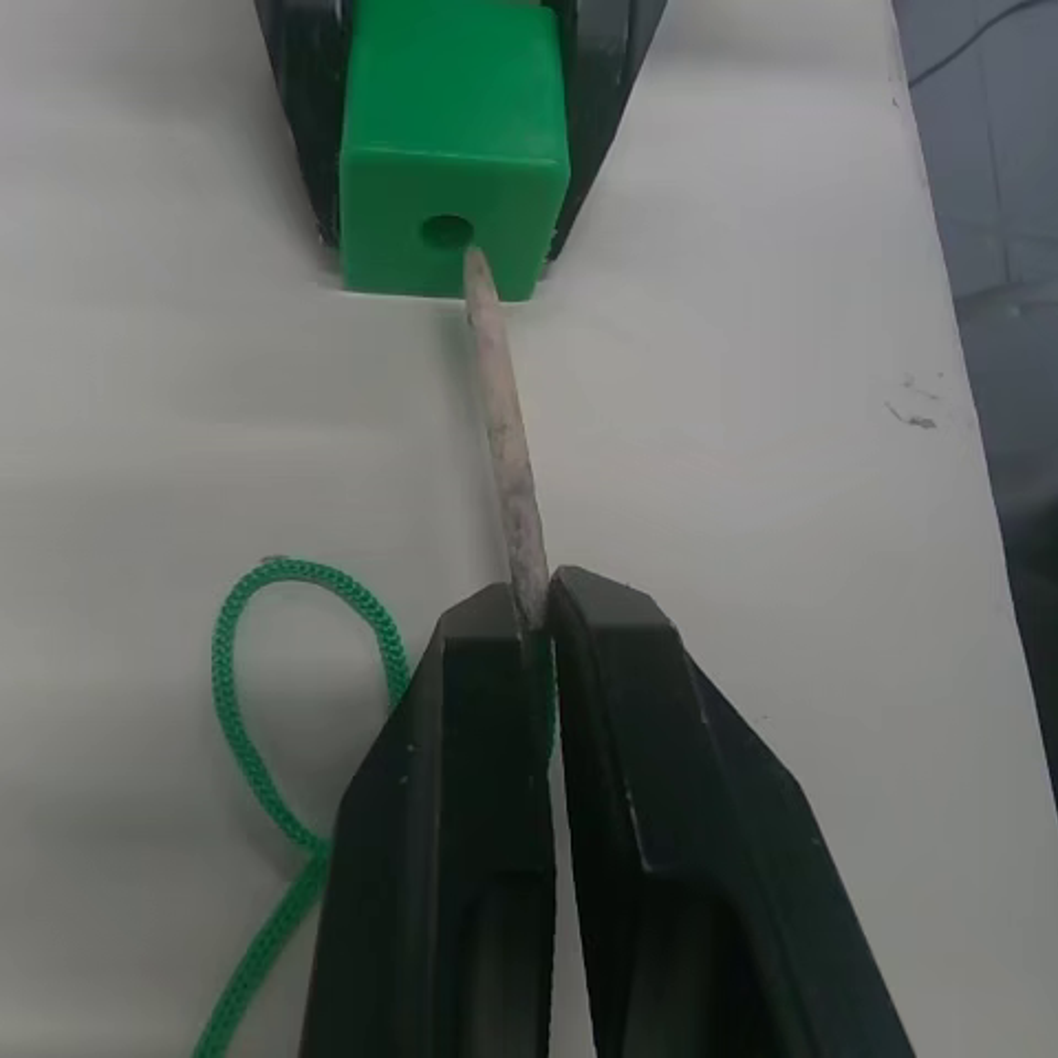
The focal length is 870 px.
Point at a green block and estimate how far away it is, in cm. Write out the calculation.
Pixel: (455, 159)
Edge pixels: (342, 149), (567, 149)
Apparent size = 567 - 342 = 225 px
True size ≈ 2.9 cm
Distance = focal length * true size / apparent size = 870 * 2.9 / 225 = 11.2 cm
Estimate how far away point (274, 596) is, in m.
0.115
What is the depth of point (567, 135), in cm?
11.5
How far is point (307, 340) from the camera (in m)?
0.130
